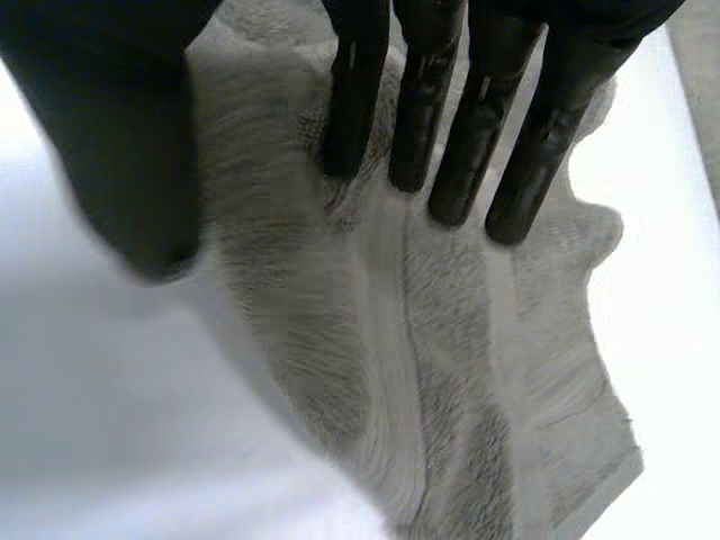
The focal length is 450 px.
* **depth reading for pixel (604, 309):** 13.0 inches
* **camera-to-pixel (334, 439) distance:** 6.7 inches
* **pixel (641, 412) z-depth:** 13.0 inches
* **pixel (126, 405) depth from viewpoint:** 5.6 inches
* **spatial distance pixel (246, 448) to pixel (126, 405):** 1.7 inches
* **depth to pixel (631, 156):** 17.1 inches
